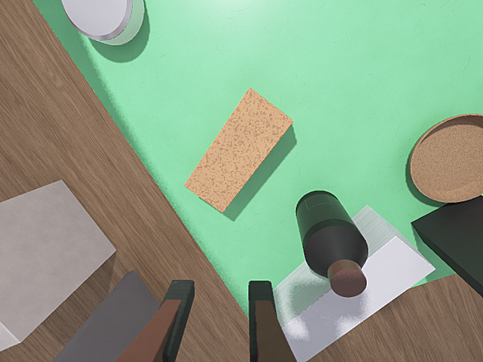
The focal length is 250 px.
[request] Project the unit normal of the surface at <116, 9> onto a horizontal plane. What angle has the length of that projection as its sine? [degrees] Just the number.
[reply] 0
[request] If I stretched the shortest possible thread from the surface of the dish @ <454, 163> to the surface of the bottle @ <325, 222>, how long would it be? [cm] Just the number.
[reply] 8.7
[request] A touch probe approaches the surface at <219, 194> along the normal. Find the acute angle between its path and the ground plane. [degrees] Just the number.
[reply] 90
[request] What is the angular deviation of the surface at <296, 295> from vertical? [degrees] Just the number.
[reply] 0
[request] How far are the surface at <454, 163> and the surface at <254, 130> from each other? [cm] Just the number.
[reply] 25.5
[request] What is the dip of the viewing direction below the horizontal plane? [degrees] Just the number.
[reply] 71
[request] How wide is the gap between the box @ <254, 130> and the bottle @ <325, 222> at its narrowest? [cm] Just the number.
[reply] 8.0
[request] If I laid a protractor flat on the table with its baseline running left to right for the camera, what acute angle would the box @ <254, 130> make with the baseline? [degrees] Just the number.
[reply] 55
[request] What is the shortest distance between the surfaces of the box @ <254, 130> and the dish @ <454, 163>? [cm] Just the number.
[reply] 14.9
